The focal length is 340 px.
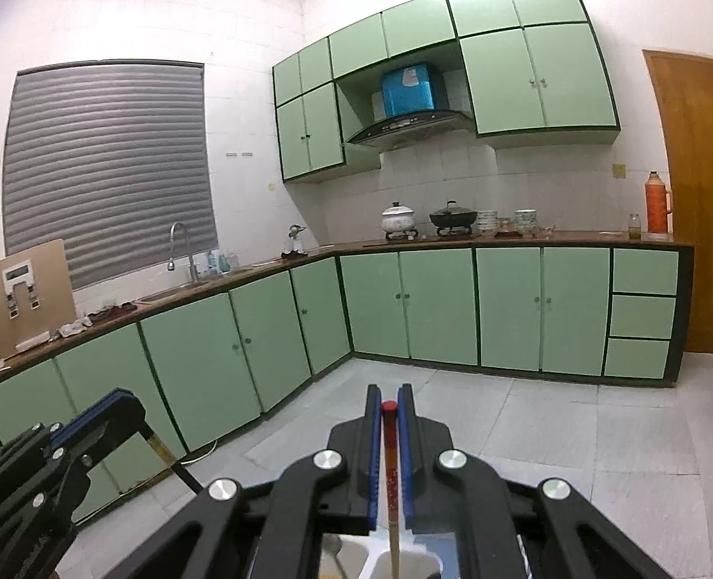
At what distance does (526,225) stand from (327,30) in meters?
2.503

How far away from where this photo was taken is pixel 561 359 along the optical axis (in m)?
1.526

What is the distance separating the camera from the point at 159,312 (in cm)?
130.8

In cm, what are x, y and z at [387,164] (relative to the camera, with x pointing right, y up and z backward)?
(22.7, 97.0, -246.2)

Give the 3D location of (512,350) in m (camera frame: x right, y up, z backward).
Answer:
(0.866, -0.333, -1.695)

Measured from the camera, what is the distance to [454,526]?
63 mm

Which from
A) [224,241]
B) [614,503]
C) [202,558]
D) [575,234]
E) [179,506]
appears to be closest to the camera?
[202,558]

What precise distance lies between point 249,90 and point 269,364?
206.4 cm

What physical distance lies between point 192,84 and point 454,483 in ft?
8.567

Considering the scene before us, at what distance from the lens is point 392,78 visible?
1.931 m

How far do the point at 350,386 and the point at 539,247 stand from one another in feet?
4.406

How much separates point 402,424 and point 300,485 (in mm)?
43

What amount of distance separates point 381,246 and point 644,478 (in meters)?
1.861

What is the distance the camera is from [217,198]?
210.9 centimetres

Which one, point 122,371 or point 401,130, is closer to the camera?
point 122,371

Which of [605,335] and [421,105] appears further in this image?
[421,105]

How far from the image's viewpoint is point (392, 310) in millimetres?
2118

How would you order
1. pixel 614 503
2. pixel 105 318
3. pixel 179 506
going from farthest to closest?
pixel 105 318
pixel 179 506
pixel 614 503

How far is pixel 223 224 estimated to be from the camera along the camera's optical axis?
2.162 m

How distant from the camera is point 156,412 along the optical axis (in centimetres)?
126.8

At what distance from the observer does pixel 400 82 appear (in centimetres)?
190.8

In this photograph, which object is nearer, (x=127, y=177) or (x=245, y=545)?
(x=245, y=545)

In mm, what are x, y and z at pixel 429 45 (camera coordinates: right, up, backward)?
(390, 1484, -1585)
